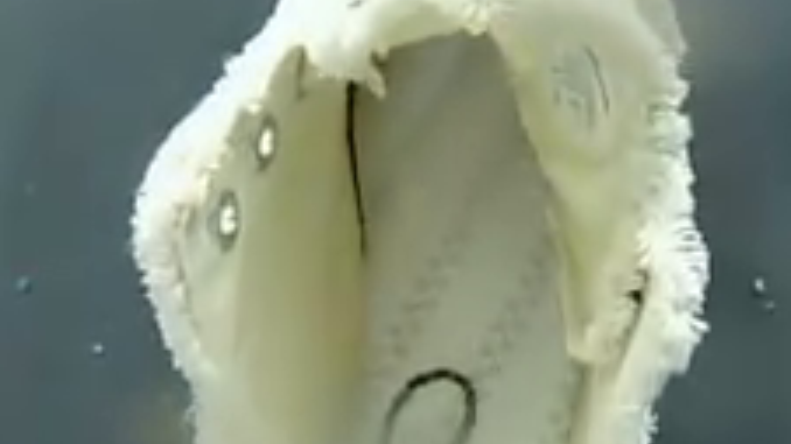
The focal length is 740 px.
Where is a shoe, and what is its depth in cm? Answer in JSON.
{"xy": [432, 309], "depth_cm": 19.9}
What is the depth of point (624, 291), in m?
0.12
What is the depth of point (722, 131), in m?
0.22
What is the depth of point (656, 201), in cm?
10.6
